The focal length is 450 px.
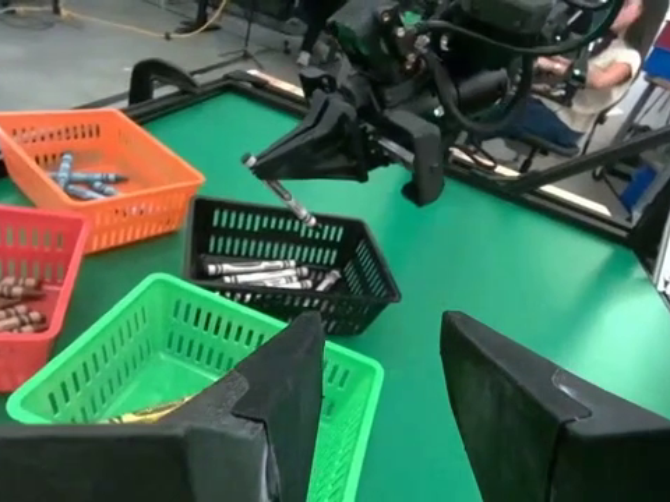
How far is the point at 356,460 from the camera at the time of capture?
21.2cm

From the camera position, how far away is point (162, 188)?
363 mm

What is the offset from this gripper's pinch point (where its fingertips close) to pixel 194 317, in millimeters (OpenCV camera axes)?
(-99, 22, 174)

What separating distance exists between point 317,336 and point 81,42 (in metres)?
3.72

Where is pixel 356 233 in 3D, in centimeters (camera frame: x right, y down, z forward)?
(2.0, -1.6, 41.3)

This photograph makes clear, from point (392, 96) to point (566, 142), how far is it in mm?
2452

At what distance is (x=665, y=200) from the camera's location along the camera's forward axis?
683 millimetres

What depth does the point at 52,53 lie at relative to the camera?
275.4cm

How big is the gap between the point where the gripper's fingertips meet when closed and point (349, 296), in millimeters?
219

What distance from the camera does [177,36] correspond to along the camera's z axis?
380.7cm

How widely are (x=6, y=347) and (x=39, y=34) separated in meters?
3.57

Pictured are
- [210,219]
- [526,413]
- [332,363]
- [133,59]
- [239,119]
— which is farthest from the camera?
[133,59]

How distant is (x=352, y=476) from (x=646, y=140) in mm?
690

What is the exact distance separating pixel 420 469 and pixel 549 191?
2.151 feet

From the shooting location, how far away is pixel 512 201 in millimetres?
750

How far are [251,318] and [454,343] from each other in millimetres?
197

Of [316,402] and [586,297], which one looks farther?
[586,297]

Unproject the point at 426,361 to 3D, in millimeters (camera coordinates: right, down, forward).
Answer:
(75, 91, 370)

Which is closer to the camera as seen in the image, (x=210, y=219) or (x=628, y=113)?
(x=210, y=219)

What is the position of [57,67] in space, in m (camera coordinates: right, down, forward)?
(-1.596, -1.056, 2.604)

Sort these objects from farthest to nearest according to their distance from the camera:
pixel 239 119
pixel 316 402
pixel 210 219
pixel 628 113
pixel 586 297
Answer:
pixel 628 113, pixel 239 119, pixel 586 297, pixel 210 219, pixel 316 402

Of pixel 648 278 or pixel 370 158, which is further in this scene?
pixel 648 278

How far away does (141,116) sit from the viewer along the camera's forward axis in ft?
1.86

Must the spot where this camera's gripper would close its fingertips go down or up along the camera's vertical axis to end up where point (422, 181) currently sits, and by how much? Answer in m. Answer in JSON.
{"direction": "up", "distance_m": 0.065}

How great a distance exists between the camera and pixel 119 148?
0.45m

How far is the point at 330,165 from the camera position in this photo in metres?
0.32

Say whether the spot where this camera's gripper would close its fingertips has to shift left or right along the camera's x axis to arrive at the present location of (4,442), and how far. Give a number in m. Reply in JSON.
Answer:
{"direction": "left", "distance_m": 0.038}
